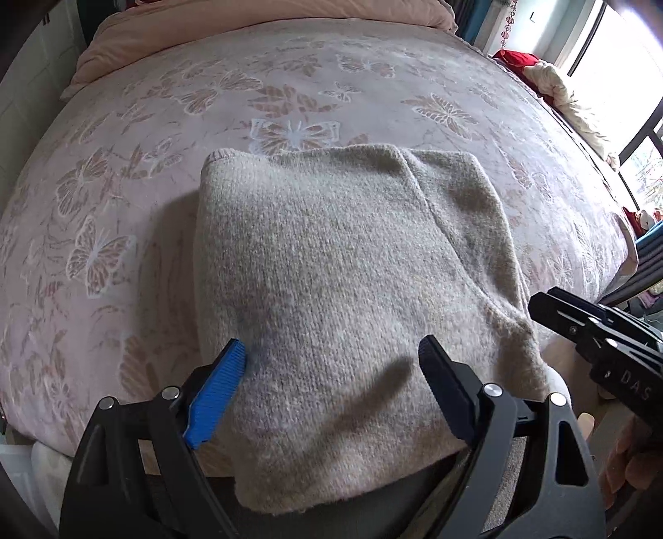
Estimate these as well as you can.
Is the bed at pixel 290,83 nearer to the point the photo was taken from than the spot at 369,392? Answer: no
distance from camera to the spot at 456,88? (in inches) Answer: about 16.2 inches
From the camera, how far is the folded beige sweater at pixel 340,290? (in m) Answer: about 0.130 metres
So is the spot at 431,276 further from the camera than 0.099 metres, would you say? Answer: yes
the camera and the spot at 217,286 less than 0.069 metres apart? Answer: no
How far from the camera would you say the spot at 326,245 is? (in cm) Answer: about 14.1 centimetres
